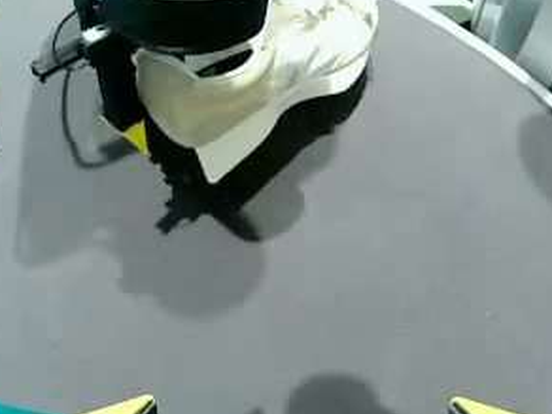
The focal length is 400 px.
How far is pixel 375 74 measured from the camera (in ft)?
1.50

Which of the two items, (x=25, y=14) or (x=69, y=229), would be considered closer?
(x=69, y=229)

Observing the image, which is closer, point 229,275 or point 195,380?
point 195,380

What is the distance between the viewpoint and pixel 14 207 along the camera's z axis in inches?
15.14

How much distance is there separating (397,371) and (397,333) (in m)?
0.03

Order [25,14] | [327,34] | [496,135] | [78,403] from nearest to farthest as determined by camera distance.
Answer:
1. [78,403]
2. [327,34]
3. [496,135]
4. [25,14]

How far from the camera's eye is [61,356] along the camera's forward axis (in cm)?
29.5

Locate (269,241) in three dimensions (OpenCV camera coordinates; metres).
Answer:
(-0.006, 0.029, 0.343)

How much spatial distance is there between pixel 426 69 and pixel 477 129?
11.2 centimetres

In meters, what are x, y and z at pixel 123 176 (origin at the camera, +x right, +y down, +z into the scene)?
(-0.156, -0.034, 0.391)

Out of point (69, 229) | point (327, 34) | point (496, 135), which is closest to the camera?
point (327, 34)

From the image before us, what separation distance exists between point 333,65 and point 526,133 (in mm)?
252

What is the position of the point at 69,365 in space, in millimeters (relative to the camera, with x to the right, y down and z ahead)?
(-181, 127, 290)

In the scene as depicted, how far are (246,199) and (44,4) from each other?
2.348ft

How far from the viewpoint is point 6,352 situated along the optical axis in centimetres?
29.7

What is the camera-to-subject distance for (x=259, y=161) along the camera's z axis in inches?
15.34

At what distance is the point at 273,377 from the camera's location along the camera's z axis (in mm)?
281

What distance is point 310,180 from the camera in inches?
14.74

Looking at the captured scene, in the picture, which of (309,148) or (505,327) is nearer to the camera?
(505,327)

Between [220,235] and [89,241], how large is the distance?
5.12 inches

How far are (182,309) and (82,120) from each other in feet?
0.93

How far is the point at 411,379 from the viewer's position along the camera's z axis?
0.890 ft

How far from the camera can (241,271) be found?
32.9 centimetres
